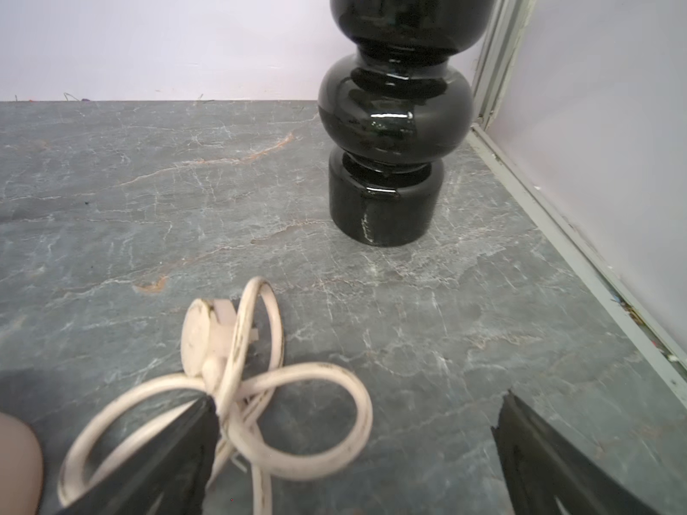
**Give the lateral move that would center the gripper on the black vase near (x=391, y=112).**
Right: 0.020 m.

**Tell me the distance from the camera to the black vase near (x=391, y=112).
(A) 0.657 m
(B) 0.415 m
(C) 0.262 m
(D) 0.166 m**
(D)

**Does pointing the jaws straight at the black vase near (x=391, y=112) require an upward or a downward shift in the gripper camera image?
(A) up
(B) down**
(A)

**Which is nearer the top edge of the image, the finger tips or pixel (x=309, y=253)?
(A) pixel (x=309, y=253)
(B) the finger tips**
(A)

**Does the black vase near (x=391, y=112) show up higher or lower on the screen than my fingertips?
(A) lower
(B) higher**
(B)

